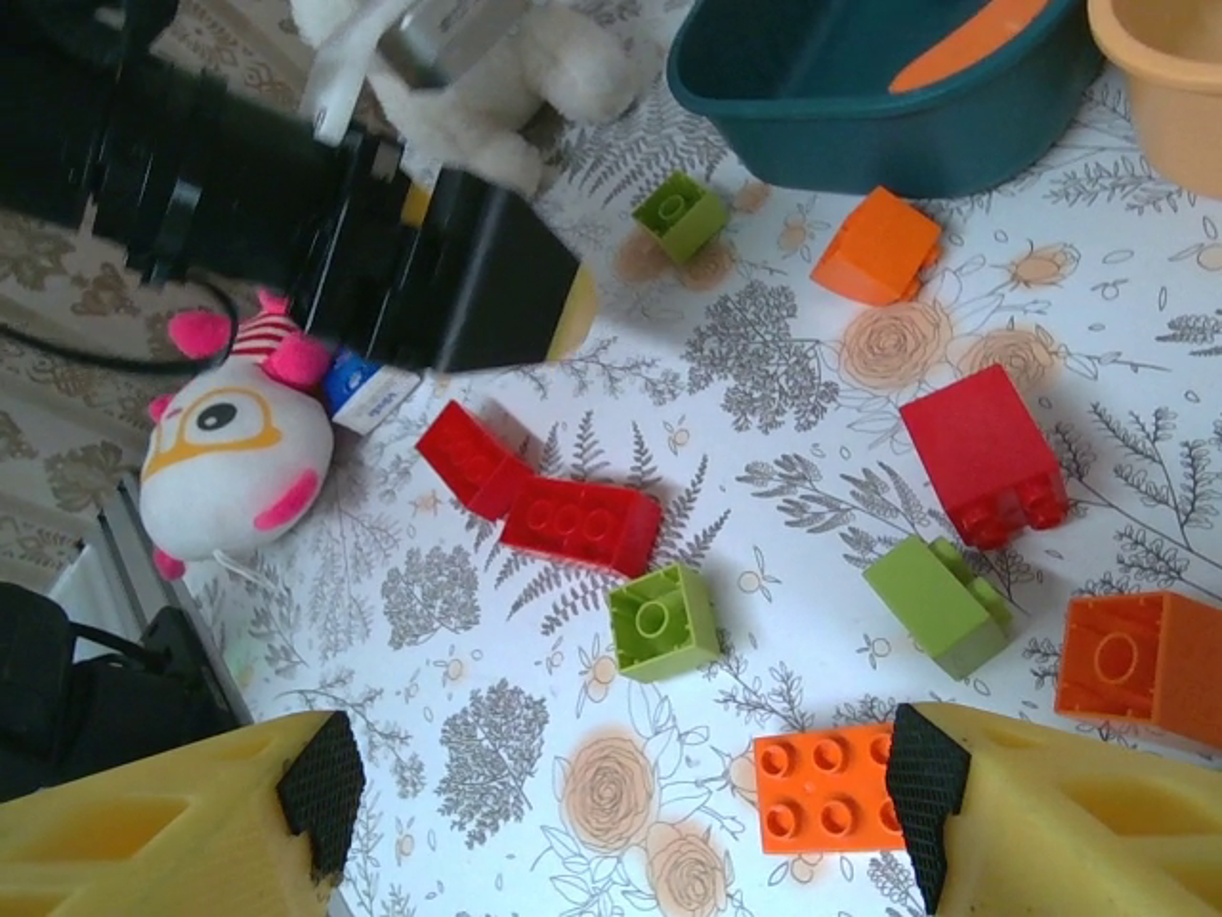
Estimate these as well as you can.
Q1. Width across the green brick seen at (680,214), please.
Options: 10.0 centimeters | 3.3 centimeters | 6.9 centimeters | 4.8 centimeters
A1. 3.3 centimeters

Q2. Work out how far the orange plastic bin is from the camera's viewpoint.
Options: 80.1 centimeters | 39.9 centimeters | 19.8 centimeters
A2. 19.8 centimeters

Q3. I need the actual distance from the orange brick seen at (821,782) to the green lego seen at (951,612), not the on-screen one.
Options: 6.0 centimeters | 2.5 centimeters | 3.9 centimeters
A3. 6.0 centimeters

